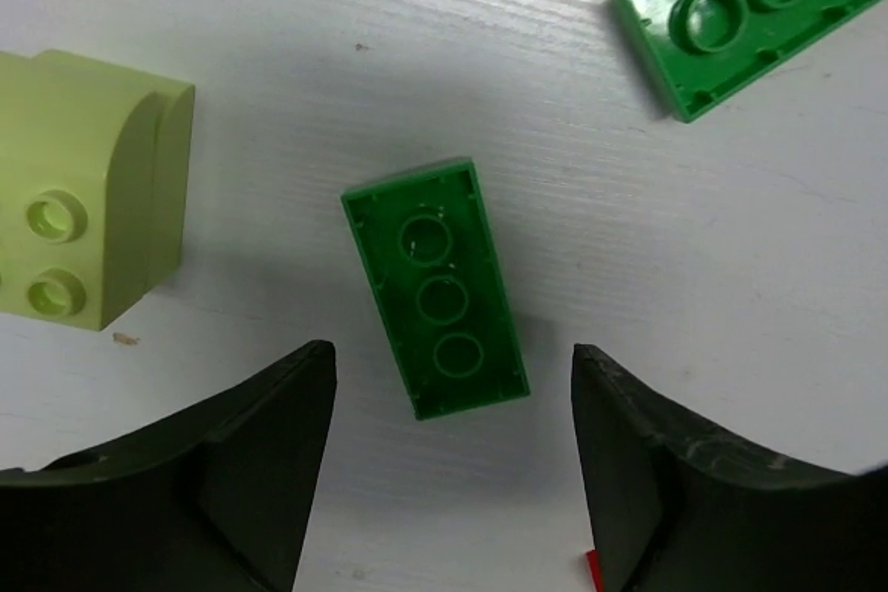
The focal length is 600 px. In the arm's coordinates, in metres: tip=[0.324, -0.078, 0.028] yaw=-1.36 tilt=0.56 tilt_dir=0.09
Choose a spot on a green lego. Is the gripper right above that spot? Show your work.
Green lego: at (420, 230)
Where the gripper would land: (450, 347)
Offset right in the image ≈ -0.007 m
Offset up in the image ≈ 0.031 m
Image right, in the arm's axes = (cos(yaw), sin(yaw)) = (cos(-1.36), sin(-1.36)) = (0.209, -0.978)
Image up, in the arm's axes = (-sin(yaw), cos(yaw)) = (0.978, 0.209)
Move = offset right × image right + offset up × image up = -0.007 × (0.209, -0.978) + 0.031 × (0.978, 0.209) = (0.029, 0.013) m
New position = tip + move = (0.324, -0.078) + (0.029, 0.013) = (0.353, -0.065) m
Distance to move = √(0.029² + 0.013²) = 0.032 m
Lined up (within 0.02 m)? 0.032 ≥ 0.02, so no
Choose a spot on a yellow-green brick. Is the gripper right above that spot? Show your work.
Yellow-green brick: at (95, 133)
Where the gripper would land: (450, 347)
Offset right in the image ≈ -0.066 m
Offset up in the image ≈ 0.056 m
Image right, in the arm's axes = (cos(yaw), sin(yaw)) = (cos(-1.36), sin(-1.36)) = (0.209, -0.978)
Image up, in the arm's axes = (-sin(yaw), cos(yaw)) = (0.978, 0.209)
Move = offset right × image right + offset up × image up = -0.066 × (0.209, -0.978) + 0.056 × (0.978, 0.209) = (0.041, 0.076) m
New position = tip + move = (0.324, -0.078) + (0.041, 0.076) = (0.365, -0.002) m
Distance to move = √(0.041² + 0.076²) = 0.086 m
Lined up (within 0.02 m)? 0.086 ≥ 0.02, so no
